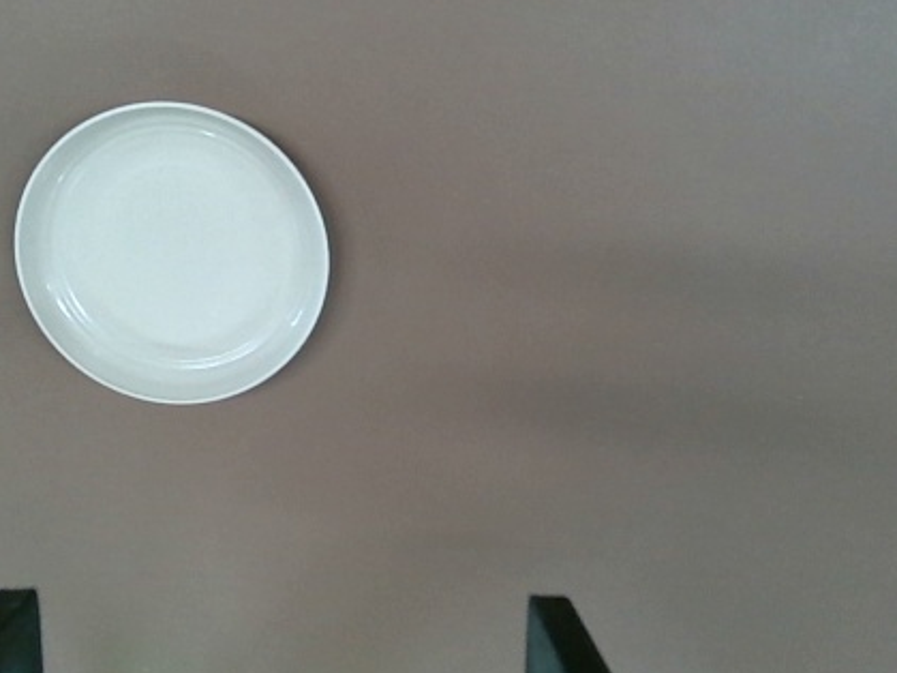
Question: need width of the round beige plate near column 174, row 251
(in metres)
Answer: 0.201m

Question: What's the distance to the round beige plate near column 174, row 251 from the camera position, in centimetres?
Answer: 54.6cm

